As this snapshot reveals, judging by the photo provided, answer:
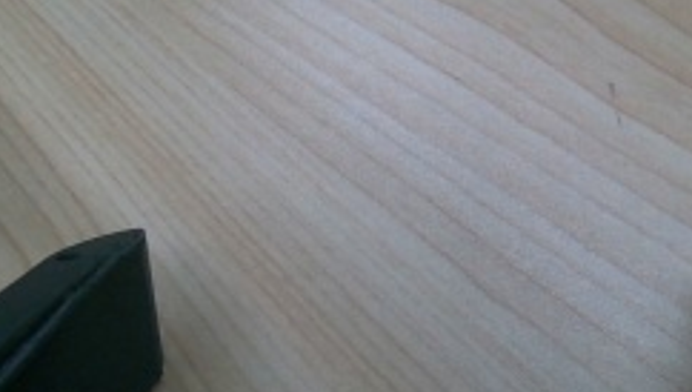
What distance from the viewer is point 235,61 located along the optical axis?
12.6cm

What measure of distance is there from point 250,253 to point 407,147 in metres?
0.034

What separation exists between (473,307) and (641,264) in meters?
0.030

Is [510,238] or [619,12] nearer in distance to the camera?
[510,238]

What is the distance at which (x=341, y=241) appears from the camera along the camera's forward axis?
10.6cm

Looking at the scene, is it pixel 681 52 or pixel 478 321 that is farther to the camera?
pixel 681 52

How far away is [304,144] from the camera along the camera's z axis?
0.116m

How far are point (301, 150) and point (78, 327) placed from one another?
5.7cm

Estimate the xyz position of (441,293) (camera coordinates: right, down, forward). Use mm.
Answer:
(16, 16, 100)

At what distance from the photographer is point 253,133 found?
4.63 inches

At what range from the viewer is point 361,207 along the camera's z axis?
109 mm

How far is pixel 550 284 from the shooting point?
3.91 inches

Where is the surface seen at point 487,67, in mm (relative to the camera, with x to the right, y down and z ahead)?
(28, -25, 120)

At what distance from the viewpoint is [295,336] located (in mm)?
99

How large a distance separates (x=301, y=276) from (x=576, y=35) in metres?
0.073

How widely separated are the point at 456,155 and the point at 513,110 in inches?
0.59

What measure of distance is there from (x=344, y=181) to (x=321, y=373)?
3.4 centimetres

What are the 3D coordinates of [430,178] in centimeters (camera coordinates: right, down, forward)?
(1.5, -0.3, 11.0)

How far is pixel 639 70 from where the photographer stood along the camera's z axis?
0.384 ft

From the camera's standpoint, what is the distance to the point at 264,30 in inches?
5.08
